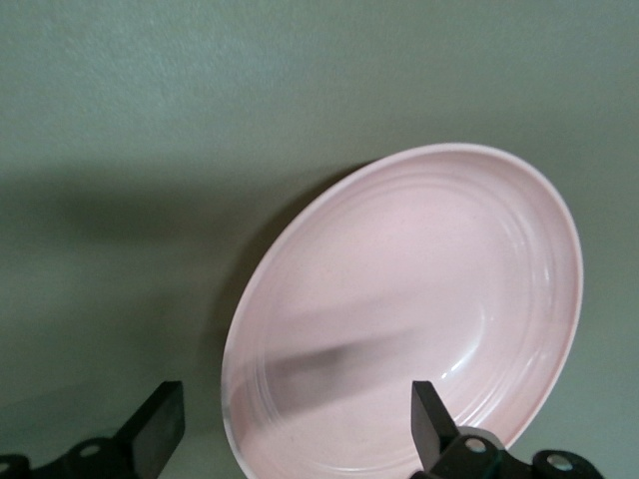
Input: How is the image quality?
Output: Slightly soft and grainy, with visible shadows
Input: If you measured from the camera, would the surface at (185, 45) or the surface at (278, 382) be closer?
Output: surface at (185, 45)
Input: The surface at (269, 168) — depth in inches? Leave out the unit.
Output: 6.1
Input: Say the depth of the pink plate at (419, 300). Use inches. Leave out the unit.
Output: 7.7
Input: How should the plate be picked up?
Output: Grip it gently by the rim
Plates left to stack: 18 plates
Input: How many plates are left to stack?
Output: 18 plates
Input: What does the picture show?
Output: A shiny pink plate lies on a plain grey-green surface, with two black gripper fingers at the bottom edge.
